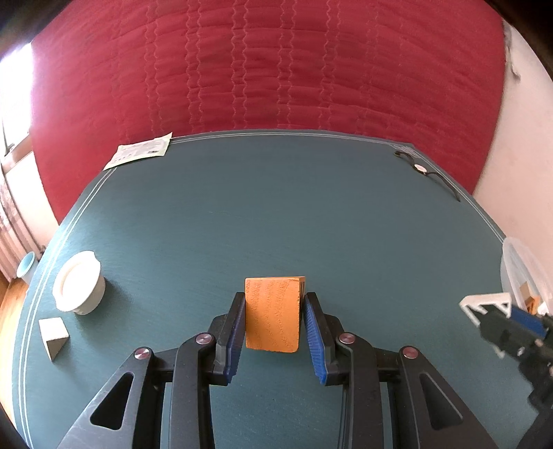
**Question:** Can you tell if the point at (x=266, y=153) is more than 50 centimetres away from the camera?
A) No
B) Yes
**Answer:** A

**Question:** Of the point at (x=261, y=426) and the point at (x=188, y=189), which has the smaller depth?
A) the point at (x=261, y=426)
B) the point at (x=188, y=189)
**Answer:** A

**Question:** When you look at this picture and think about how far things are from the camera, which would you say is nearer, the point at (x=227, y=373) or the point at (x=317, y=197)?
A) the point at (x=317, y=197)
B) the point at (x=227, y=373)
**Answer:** B

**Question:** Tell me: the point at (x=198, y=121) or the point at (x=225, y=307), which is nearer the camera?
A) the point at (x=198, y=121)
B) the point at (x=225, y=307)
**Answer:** B

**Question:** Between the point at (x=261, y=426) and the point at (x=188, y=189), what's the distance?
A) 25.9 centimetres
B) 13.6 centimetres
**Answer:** A

